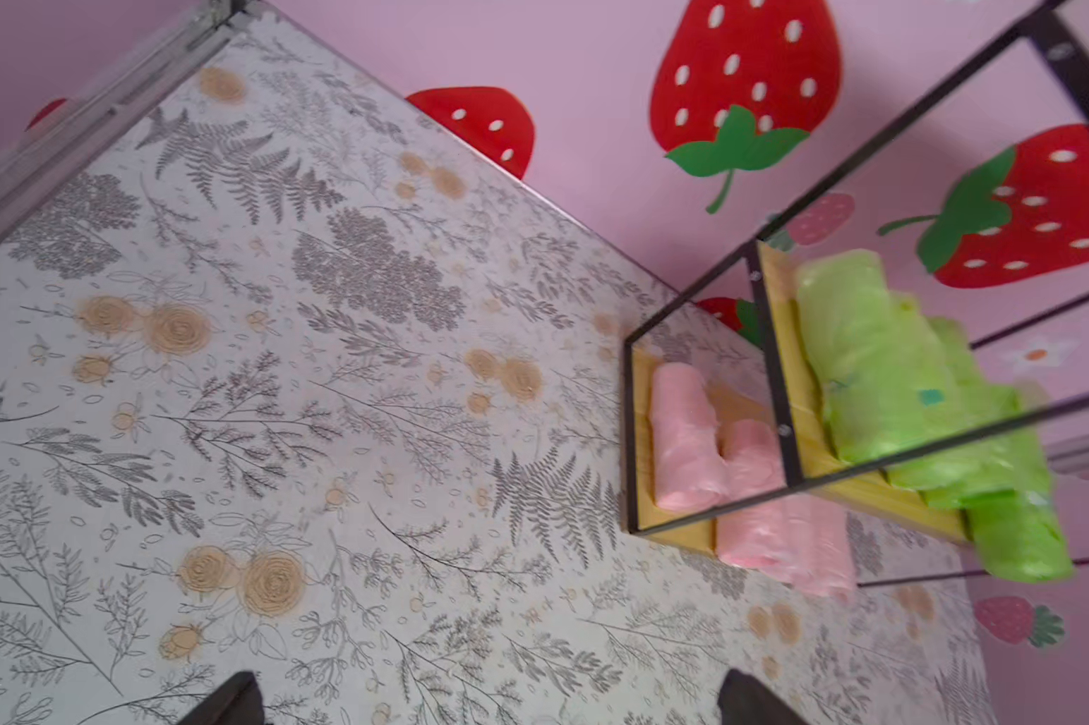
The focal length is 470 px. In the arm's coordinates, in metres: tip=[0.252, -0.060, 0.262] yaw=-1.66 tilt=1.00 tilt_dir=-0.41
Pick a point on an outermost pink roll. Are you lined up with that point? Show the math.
Outermost pink roll: at (688, 465)
Going straight down, the gripper lands at: (326, 677)
Error right in the image: about 0.279 m
Error up in the image: about 0.156 m
Image right, in the arm's axes = (cos(yaw), sin(yaw)) = (cos(-1.66), sin(-1.66)) = (-0.089, -0.996)
Image up, in the arm's axes = (-sin(yaw), cos(yaw)) = (0.996, -0.089)
Move = error right * image right + error up * image up = 0.279 * (-0.089, -0.996) + 0.156 * (0.996, -0.089) = (0.131, -0.292) m
Goal = tip + move = (0.252, -0.060) + (0.131, -0.292) = (0.383, -0.352) m
Length of the move = sqrt(0.131^2 + (-0.292)^2) = 0.320 m
Lined up (within 0.02 m)? 0.320 >= 0.02, so no
